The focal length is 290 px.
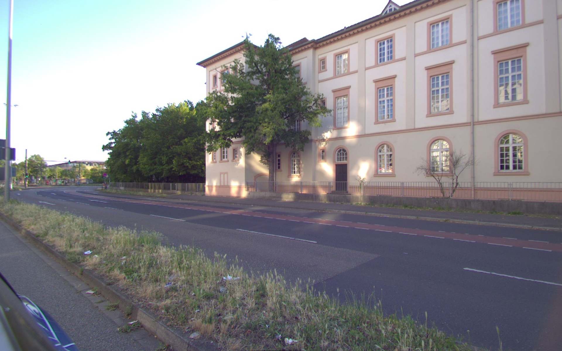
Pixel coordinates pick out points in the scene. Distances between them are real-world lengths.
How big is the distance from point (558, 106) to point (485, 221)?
8.92 meters

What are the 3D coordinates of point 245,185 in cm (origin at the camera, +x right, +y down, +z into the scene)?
(-264, 89, 2479)

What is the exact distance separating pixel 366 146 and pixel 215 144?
11.4 m

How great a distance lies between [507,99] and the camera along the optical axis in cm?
1647

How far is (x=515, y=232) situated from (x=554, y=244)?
223 centimetres

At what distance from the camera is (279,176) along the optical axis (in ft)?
88.8

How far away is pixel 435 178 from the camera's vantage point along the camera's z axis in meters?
18.6

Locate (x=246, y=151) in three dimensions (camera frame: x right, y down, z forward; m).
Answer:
(-2.53, -1.96, 24.94)

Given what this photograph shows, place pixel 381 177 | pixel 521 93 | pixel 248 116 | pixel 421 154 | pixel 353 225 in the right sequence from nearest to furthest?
1. pixel 353 225
2. pixel 521 93
3. pixel 421 154
4. pixel 381 177
5. pixel 248 116

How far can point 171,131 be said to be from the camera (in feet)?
116

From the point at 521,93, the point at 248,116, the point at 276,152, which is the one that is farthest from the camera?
the point at 276,152

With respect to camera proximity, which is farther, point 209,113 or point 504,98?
point 209,113

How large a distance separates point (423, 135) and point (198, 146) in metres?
23.6

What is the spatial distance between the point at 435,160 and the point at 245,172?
1421cm

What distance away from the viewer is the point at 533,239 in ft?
26.0

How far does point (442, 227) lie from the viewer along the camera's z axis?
10063 millimetres

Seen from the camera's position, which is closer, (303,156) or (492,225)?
(492,225)

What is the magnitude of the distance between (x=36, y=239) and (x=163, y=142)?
2839 centimetres

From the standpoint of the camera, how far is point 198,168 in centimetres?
3352

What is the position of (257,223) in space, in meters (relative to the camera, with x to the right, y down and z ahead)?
(-0.69, 1.71, 10.50)

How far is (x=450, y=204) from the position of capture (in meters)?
14.3

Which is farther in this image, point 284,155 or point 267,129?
point 284,155

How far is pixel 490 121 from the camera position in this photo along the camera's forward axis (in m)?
16.7
